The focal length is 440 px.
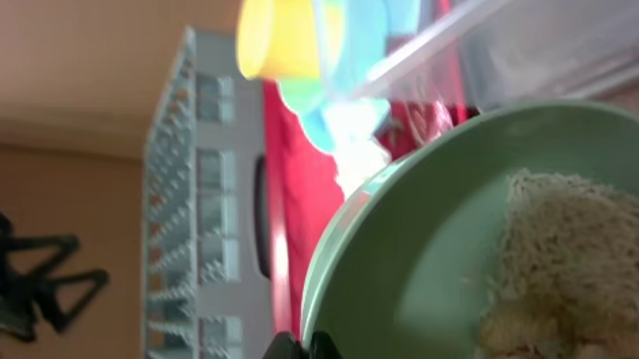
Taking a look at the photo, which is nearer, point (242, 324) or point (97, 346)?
point (242, 324)

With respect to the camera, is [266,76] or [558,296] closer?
[558,296]

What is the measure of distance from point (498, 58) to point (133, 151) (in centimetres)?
115.3

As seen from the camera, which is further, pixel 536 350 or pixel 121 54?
pixel 121 54

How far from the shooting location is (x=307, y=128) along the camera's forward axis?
41.0 cm

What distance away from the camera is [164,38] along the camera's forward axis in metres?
0.810

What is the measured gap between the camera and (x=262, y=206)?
0.501m

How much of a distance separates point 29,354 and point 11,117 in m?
0.545

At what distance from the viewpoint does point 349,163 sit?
32.5 centimetres

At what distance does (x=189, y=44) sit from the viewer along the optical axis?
1.784 ft

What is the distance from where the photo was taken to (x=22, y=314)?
397 mm

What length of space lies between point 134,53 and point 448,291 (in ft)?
2.802

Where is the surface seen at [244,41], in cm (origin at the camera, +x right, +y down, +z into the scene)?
(-6.2, -11.4, 36.5)

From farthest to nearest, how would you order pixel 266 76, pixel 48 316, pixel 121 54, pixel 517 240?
pixel 121 54 → pixel 48 316 → pixel 266 76 → pixel 517 240

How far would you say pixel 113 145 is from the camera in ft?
3.754

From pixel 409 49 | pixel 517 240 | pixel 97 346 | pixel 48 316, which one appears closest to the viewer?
pixel 517 240

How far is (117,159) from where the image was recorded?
3.847 ft

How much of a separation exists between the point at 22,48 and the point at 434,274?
0.921 m

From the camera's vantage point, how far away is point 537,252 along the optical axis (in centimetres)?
13.9

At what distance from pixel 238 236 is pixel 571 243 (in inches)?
15.27

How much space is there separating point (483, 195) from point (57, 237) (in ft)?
1.312

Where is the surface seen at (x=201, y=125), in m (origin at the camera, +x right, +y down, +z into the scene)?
(-0.134, -0.061, 0.494)

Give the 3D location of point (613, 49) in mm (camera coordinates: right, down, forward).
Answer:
(122, -54, 187)
